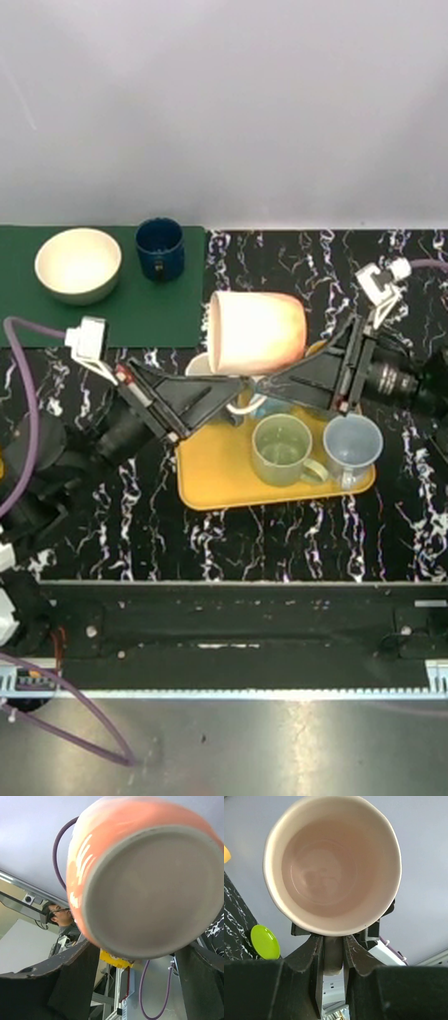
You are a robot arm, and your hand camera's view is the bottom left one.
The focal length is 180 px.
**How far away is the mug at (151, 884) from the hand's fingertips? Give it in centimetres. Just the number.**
8.1

